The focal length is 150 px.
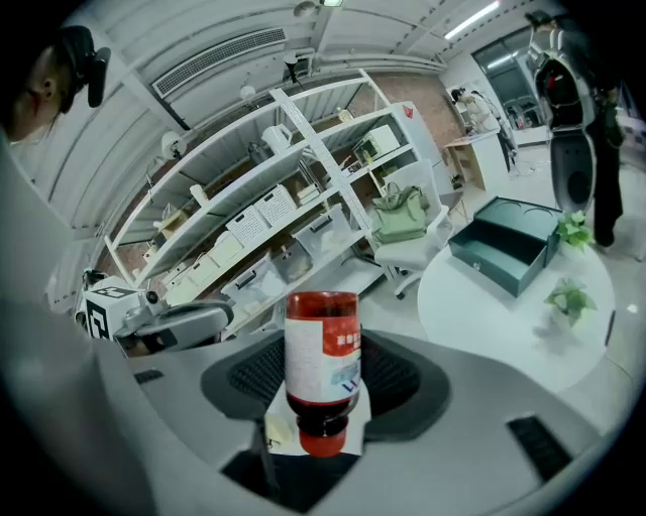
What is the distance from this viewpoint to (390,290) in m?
1.307

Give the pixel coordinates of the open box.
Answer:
(505, 248)

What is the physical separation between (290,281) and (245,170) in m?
1.292

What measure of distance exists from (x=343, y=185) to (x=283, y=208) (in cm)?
49.9

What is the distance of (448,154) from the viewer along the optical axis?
7.055 feet

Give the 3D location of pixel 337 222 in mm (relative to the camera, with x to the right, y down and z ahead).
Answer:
(113, -244, 1115)

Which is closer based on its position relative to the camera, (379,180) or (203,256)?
(203,256)

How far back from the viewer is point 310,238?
3.537 feet

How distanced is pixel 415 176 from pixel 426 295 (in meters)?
0.947

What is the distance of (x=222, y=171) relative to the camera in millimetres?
1350

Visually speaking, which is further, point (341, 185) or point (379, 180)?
point (379, 180)

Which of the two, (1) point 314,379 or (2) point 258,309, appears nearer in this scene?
(1) point 314,379

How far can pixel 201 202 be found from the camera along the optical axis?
92.4 cm

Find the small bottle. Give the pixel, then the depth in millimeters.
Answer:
[324, 343], 71 millimeters

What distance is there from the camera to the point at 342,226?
45.19 inches

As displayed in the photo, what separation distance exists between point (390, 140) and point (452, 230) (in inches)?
40.18

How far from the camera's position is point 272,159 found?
96.6cm

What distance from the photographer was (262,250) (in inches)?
63.41

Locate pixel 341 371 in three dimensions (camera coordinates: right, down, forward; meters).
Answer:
(0.010, 0.062, 0.069)
